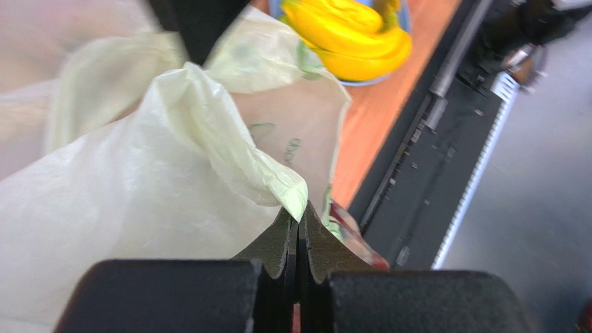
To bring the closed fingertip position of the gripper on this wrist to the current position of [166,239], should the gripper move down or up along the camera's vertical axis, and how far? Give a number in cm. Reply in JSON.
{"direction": "down", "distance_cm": 2.9}

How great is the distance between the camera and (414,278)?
0.033 m

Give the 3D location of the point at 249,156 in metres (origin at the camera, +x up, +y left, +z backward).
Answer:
(0.006, 0.023, -0.133)

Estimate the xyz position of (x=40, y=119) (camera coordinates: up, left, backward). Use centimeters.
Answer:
(4.7, 24.4, -27.8)

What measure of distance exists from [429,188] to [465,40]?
0.829ft

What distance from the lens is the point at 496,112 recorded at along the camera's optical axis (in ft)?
1.592

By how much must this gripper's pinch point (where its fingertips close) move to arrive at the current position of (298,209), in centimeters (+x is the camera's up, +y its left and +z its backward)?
(0.3, 0.0, 2.6)

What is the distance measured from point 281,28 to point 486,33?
0.371 m

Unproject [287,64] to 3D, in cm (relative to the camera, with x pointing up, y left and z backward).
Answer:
(11.1, 1.3, -31.7)

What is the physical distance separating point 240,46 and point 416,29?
301 millimetres

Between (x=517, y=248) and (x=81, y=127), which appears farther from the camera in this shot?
(x=517, y=248)

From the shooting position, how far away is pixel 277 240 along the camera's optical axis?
3.69 inches

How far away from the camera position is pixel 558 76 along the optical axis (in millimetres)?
540

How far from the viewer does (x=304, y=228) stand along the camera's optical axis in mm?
106

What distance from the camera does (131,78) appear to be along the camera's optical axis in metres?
0.277

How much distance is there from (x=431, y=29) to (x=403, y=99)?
5.22 inches

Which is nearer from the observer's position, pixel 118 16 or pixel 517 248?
pixel 118 16

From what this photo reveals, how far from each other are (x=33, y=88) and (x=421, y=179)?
46.6 centimetres

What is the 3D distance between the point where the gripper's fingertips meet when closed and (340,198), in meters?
0.257

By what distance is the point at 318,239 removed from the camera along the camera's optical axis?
0.095 m

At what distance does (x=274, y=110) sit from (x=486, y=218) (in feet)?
1.232

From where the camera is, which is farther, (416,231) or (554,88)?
(554,88)

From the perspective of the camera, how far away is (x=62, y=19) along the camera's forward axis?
0.313 meters

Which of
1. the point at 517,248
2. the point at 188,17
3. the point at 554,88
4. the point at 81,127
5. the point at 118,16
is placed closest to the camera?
the point at 188,17

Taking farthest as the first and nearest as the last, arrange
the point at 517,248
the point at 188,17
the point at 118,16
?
the point at 517,248, the point at 118,16, the point at 188,17

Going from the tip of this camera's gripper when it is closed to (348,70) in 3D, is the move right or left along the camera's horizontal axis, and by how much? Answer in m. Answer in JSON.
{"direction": "right", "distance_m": 0.060}

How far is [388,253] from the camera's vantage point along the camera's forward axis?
408 millimetres
